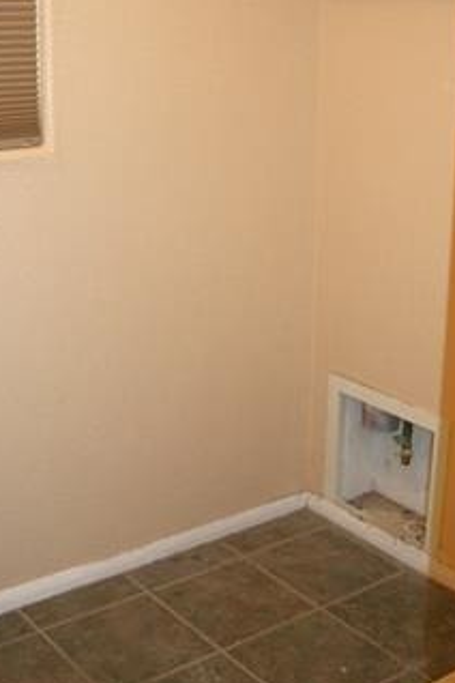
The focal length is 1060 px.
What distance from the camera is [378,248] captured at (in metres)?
2.86

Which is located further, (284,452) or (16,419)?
(284,452)

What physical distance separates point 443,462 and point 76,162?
1.23 m

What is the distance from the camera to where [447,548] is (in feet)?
9.38

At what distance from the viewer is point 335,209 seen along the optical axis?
2.97 meters

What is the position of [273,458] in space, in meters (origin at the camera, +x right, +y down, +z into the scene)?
(0.14, 0.34, 3.17)

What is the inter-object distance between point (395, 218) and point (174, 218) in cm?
59

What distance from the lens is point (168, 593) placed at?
9.25 feet

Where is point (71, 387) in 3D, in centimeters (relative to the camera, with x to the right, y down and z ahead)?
(-39, 11, 267)

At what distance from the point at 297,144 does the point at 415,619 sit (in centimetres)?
129

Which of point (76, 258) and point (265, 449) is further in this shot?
point (265, 449)

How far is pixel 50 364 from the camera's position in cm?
261

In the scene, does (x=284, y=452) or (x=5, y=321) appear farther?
(x=284, y=452)

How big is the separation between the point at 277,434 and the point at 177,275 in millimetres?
647

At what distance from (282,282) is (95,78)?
84 cm

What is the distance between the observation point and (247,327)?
297cm

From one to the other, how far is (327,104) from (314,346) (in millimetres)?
709

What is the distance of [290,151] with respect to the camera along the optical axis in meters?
2.92

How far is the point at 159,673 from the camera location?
251cm

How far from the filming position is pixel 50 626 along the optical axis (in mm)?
2664

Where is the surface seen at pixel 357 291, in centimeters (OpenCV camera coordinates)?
(36, -14, 296)
